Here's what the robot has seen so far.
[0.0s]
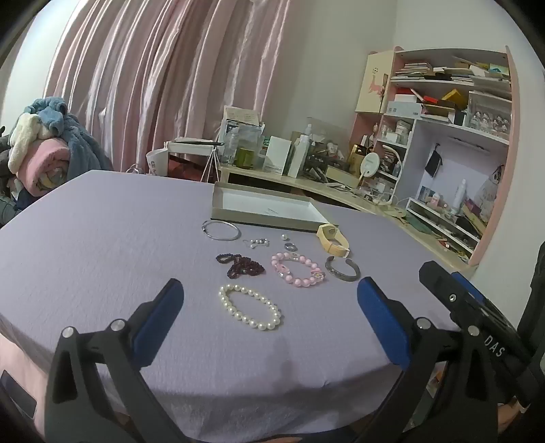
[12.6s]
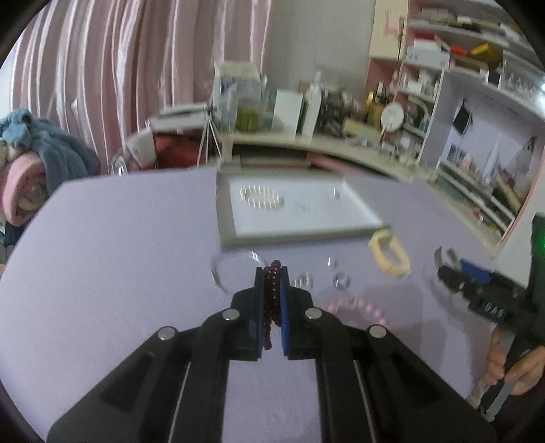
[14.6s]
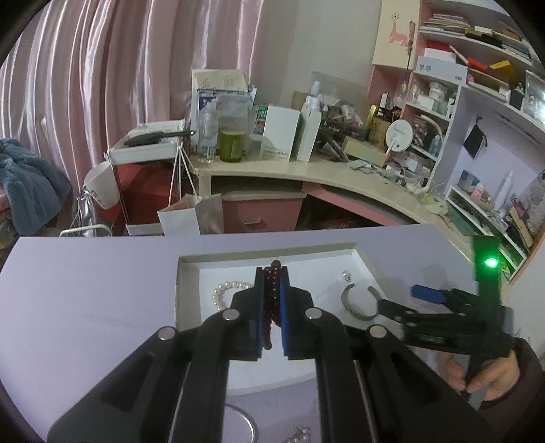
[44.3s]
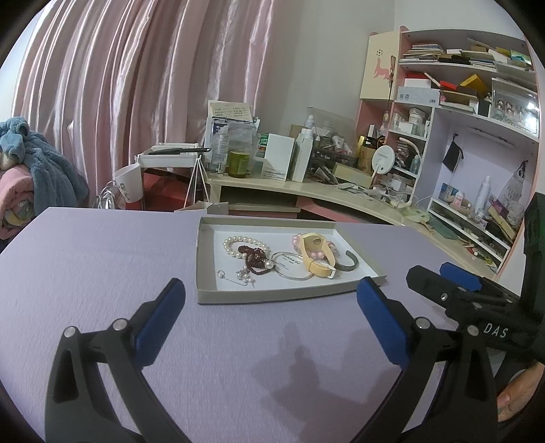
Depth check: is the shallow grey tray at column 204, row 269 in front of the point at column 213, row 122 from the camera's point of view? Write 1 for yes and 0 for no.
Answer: 1
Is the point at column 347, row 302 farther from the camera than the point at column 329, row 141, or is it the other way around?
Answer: the point at column 329, row 141
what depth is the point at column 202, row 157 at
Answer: 739 mm
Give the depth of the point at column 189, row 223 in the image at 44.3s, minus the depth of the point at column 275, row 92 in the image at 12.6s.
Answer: -351 mm
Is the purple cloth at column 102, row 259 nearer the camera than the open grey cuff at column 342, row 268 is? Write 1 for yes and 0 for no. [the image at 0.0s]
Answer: 1
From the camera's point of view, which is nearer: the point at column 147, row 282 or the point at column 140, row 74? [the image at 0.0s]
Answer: the point at column 147, row 282
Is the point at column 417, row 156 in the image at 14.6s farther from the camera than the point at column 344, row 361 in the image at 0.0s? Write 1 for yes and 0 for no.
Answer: 1
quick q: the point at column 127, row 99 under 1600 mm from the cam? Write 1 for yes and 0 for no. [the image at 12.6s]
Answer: 1
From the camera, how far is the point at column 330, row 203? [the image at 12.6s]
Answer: 412 mm
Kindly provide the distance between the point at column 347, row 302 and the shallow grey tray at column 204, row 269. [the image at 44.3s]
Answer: 215 mm
